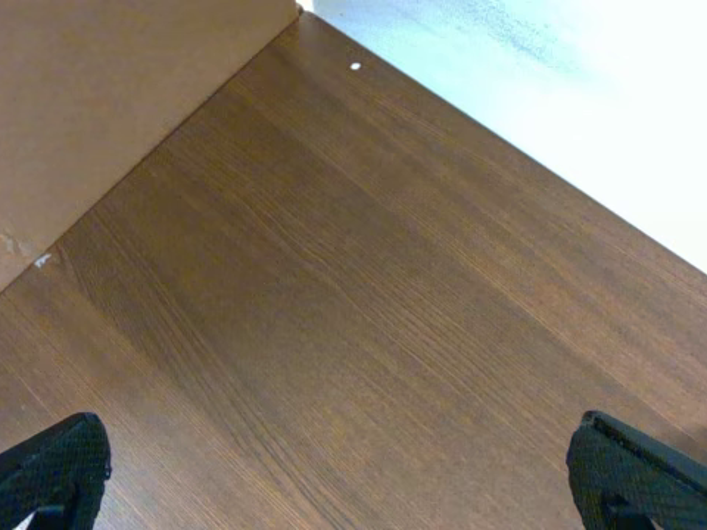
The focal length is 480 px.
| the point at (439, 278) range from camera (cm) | 48.5 |
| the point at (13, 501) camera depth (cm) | 6.8 |
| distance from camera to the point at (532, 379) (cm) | 45.2 |
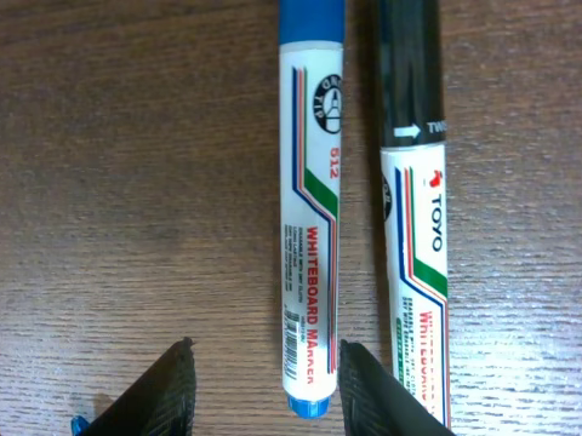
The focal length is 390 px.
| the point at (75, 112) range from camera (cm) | 11.2 |
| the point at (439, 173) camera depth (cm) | 9.4 |
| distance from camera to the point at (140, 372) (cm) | 13.3 |
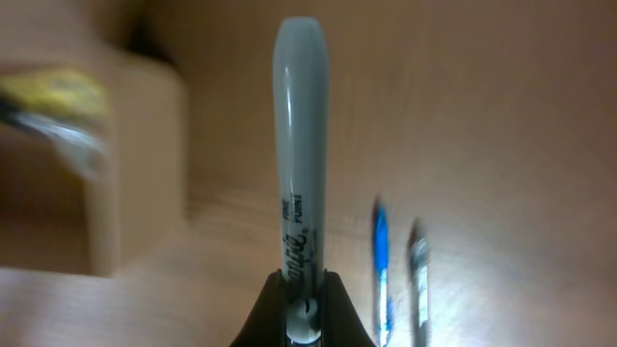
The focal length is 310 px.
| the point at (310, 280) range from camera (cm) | 8.4 |
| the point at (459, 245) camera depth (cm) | 27.3 |
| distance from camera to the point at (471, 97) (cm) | 24.9 |
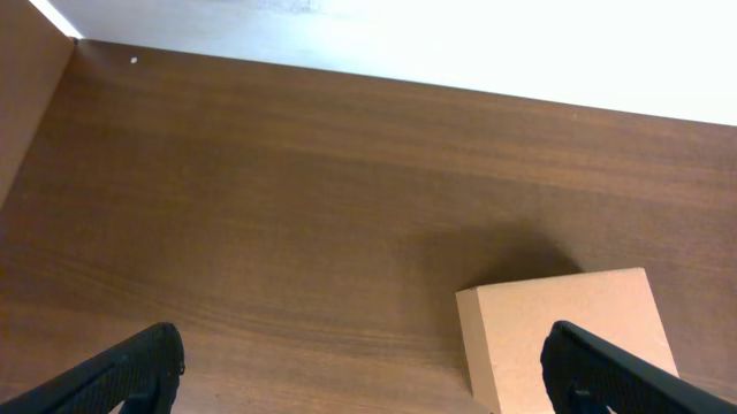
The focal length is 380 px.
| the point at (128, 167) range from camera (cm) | 55.6 |
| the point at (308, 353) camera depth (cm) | 48.5 |
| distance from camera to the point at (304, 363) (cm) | 48.1 |
